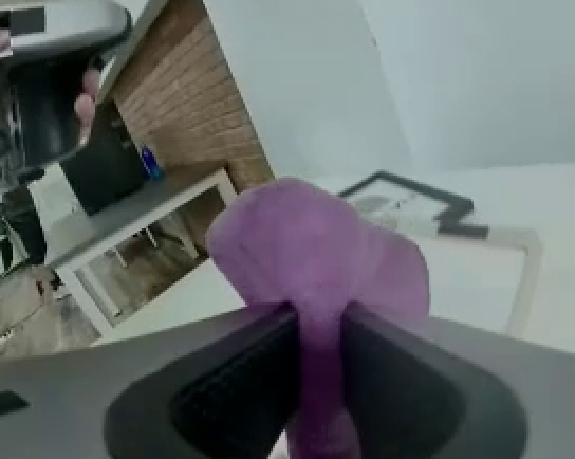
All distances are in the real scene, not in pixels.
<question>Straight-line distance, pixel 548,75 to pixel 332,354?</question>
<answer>Approx. 58.5 cm.</answer>
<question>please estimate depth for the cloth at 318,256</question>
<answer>Approx. 10.8 cm.</answer>
